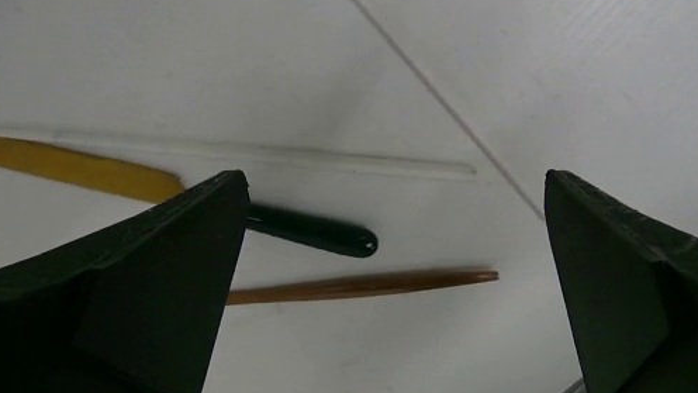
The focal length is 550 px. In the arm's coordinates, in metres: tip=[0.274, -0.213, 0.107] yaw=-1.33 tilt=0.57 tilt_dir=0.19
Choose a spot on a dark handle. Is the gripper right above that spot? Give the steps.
Dark handle: at (308, 231)
Going straight down, the gripper lands at: (392, 92)
Offset right in the picture ~ -0.040 m
Offset up in the picture ~ -0.064 m
Picture right, in the arm's axes = (cos(yaw), sin(yaw)) = (cos(-1.33), sin(-1.33)) = (0.238, -0.971)
Picture up, in the arm's axes = (-sin(yaw), cos(yaw)) = (0.971, 0.238)
Move = offset right * picture right + offset up * picture up = -0.040 * (0.238, -0.971) + (-0.064) * (0.971, 0.238) = (-0.072, 0.024) m
Target = tip + move = (0.274, -0.213) + (-0.072, 0.024) = (0.202, -0.189) m
Length of the move = sqrt((-0.072)**2 + 0.024**2) = 0.076 m
Lined up (within 0.02 m)? 0.076 >= 0.02, so no
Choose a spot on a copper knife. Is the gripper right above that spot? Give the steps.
Copper knife: at (367, 285)
Going straight down, the gripper lands at: (392, 92)
Offset right in the picture ~ -0.014 m
Offset up in the picture ~ -0.099 m
Picture right, in the arm's axes = (cos(yaw), sin(yaw)) = (cos(-1.33), sin(-1.33)) = (0.238, -0.971)
Picture up, in the arm's axes = (-sin(yaw), cos(yaw)) = (0.971, 0.238)
Move = offset right * picture right + offset up * picture up = -0.014 * (0.238, -0.971) + (-0.099) * (0.971, 0.238) = (-0.099, -0.010) m
Target = tip + move = (0.274, -0.213) + (-0.099, -0.010) = (0.175, -0.223) m
Length of the move = sqrt((-0.099)**2 + (-0.010)**2) = 0.100 m
Lined up (within 0.02 m)? 0.100 >= 0.02, so no
